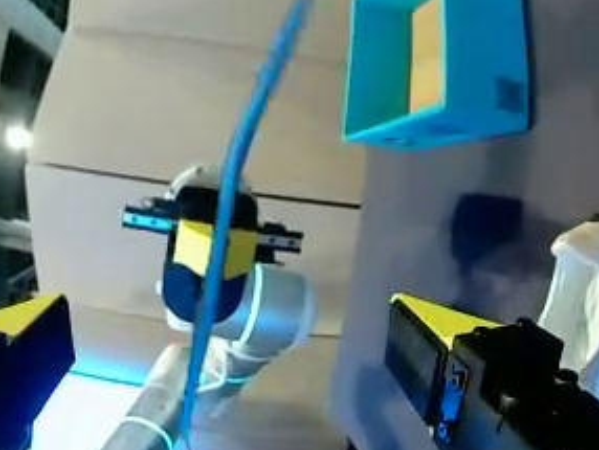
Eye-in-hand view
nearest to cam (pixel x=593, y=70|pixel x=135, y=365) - Pixel x=593, y=70.
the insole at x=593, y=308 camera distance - 1.2ft.
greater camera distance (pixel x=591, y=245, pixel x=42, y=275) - Pixel x=42, y=275.
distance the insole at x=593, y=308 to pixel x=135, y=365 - 7.0ft.
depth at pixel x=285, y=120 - 6.2ft.
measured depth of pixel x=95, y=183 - 5.4ft.
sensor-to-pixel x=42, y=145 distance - 5.2ft.
